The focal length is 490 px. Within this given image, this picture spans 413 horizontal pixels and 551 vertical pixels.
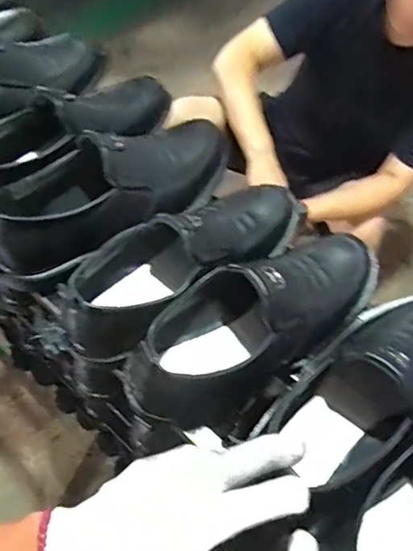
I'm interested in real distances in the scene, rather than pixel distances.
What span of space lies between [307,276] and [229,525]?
23.2 centimetres

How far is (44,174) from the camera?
1.692ft

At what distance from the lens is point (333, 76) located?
1169 mm

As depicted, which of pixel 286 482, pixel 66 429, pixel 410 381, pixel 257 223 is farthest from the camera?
pixel 66 429

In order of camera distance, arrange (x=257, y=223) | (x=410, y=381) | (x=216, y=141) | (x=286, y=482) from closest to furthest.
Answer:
(x=286, y=482), (x=410, y=381), (x=257, y=223), (x=216, y=141)

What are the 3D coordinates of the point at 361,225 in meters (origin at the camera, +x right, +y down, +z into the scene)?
(0.384, -0.120, 1.245)

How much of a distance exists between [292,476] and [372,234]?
1.017 m

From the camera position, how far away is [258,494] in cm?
30.7

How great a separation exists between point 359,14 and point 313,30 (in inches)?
4.07

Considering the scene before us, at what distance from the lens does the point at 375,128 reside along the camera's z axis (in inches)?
46.62

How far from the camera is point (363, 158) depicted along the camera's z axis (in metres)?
1.236

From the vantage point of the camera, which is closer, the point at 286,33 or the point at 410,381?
the point at 410,381

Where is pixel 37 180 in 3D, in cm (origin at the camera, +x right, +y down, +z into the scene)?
(-17.8, -9.8, 51.4)

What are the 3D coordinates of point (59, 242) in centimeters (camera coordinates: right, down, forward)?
(-14.7, -3.2, 48.3)

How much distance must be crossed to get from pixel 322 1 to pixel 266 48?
5.53 inches

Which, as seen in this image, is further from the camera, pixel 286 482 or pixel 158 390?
pixel 158 390

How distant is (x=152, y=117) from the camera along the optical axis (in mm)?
619

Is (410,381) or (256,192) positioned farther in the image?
(256,192)

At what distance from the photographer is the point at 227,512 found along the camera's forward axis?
304 mm

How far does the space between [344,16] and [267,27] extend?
16.4 cm

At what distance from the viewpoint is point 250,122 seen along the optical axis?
116.9 centimetres

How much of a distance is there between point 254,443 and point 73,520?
141 mm

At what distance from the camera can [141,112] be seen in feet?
1.988
